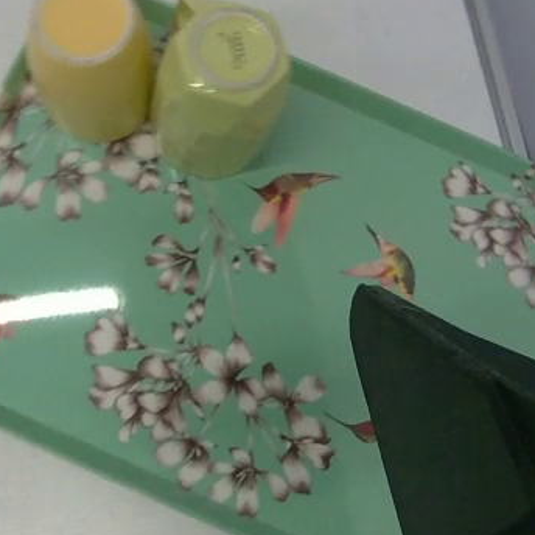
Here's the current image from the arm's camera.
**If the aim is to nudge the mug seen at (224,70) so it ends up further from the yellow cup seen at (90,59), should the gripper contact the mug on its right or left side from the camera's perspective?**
Left.

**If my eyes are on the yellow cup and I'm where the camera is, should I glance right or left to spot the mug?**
Right.

